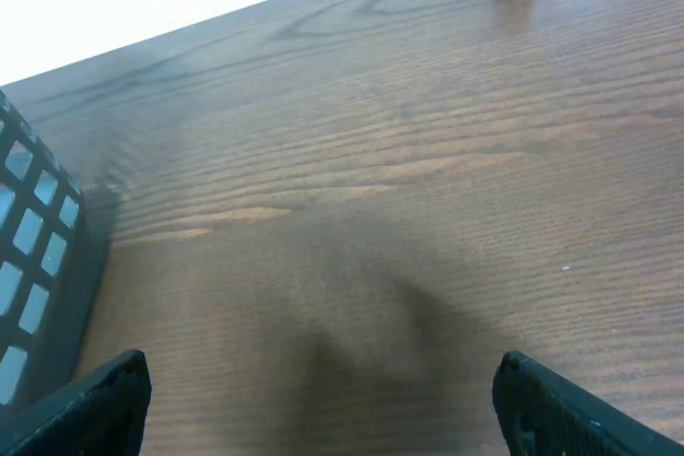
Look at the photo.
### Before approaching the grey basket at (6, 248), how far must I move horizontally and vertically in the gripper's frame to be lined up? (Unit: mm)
You'd move 157 mm left and 28 mm down.

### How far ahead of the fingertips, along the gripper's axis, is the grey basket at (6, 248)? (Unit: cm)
The grey basket at (6, 248) is 11 cm ahead.

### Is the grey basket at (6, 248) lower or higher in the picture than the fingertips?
In the picture, the grey basket at (6, 248) appears higher than the fingertips.

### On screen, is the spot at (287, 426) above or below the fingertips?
The spot at (287, 426) appears below the fingertips in the picture.

